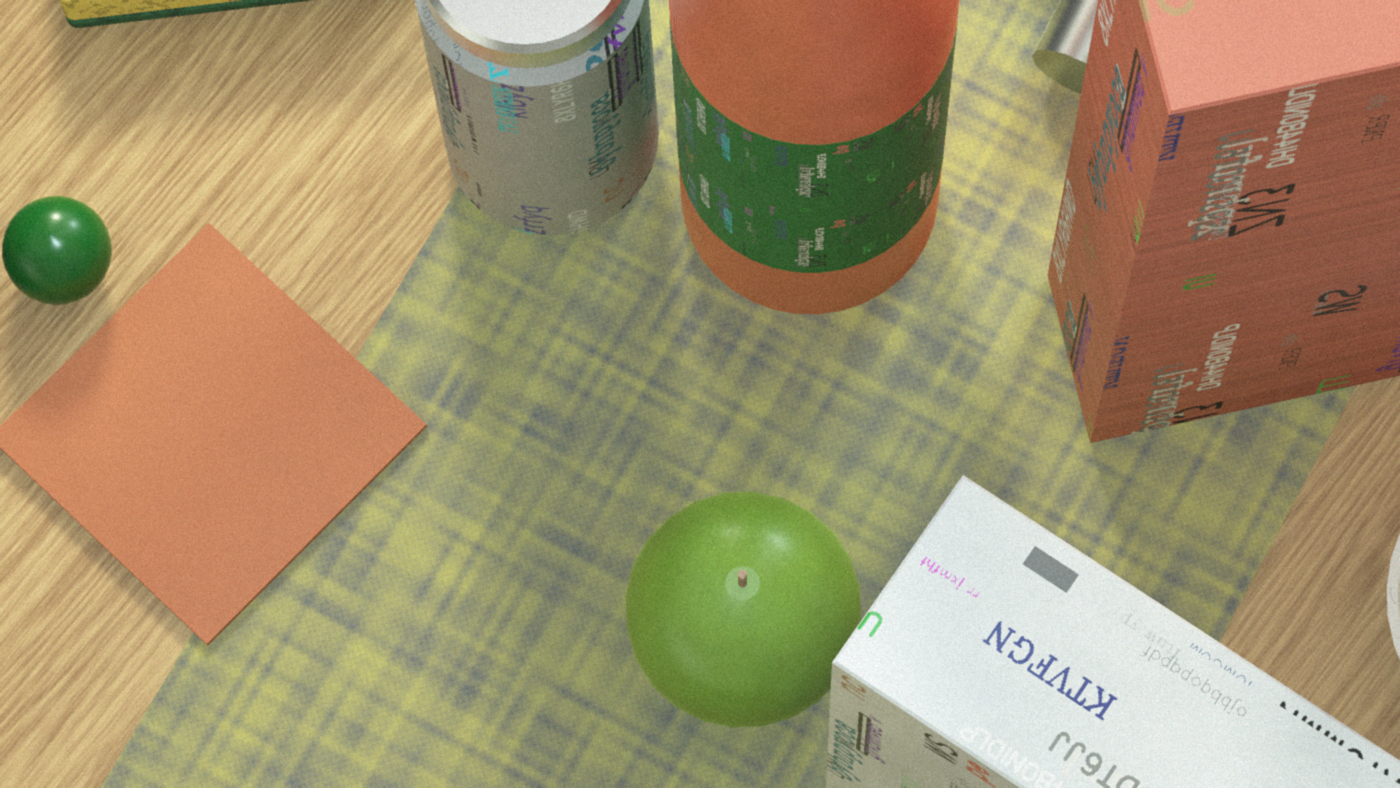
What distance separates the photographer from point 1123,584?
3.706 ft

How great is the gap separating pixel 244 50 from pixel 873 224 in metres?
0.215

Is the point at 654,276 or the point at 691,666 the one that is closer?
the point at 691,666

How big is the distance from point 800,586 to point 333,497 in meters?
0.151

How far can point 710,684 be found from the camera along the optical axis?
127.6 cm

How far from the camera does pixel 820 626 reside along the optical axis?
4.186ft

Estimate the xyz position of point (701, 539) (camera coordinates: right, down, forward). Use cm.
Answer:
(0.0, 4.0, 127.9)

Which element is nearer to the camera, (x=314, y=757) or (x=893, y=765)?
(x=893, y=765)

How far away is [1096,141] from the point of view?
1199mm

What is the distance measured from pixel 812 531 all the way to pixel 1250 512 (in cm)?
13.8

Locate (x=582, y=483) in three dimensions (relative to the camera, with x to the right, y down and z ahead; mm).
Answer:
(-34, 26, 1343)

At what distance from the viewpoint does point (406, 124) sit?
1377mm

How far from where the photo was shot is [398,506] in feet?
4.403

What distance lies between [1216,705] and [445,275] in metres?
0.331

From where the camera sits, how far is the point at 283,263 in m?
1.365

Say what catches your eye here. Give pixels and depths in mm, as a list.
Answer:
- tile (208, 433): 1347 mm

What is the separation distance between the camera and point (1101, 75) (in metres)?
1.165

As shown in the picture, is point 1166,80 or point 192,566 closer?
point 1166,80
